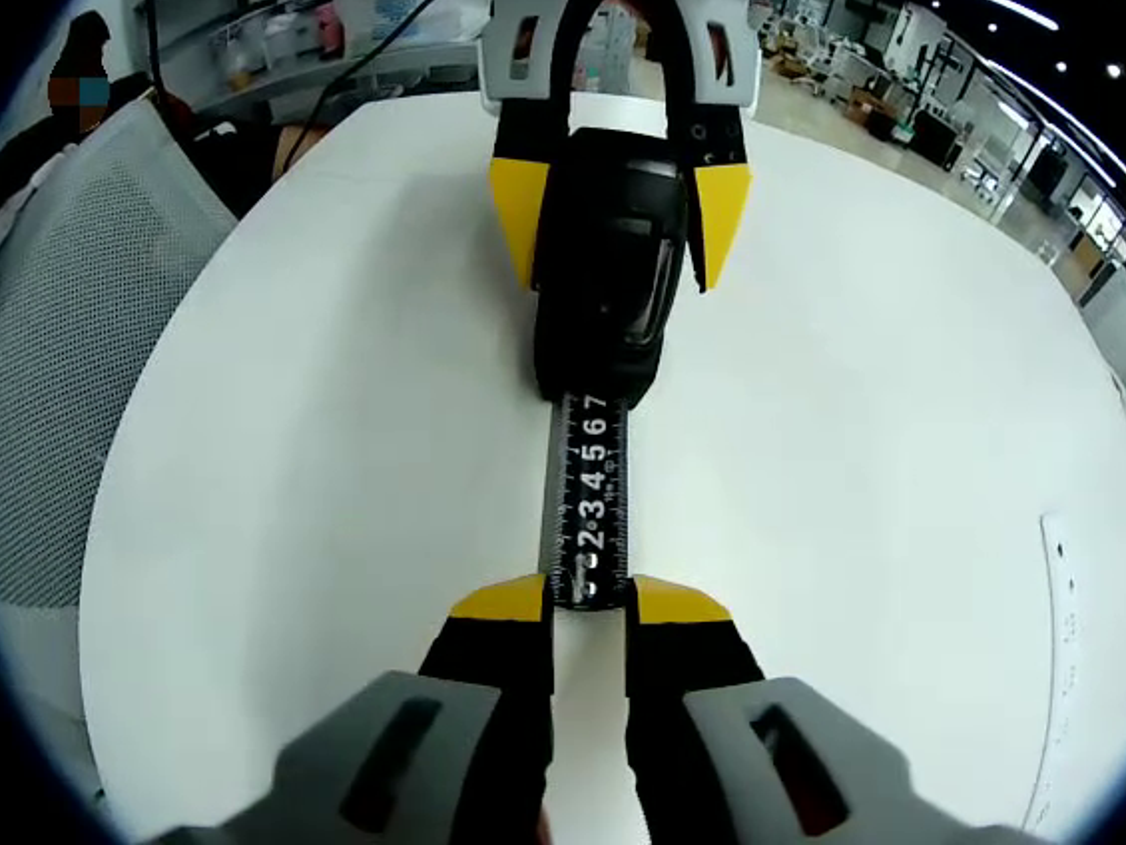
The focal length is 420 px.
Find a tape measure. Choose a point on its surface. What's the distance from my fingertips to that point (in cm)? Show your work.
Where the fingertips would meet: pixel (611, 572), depth: about 12.5 cm
Tape measure: pixel (592, 515), depth: about 12.8 cm
Forward = object depth - fingertip depth = 12.8 - 12.5 = 0.3 cm
Right of the fingertips: about -0.6 cm
Down from the fingertips: about -1.9 cm
Distance = sqrt(forward^2 + right^2 + down^2) = sqrt(0.3^2 + (-0.6)^2 + (-1.9)^2) = 2.0 cm
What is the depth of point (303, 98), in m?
0.727
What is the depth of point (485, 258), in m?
0.207
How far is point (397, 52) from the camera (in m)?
0.627
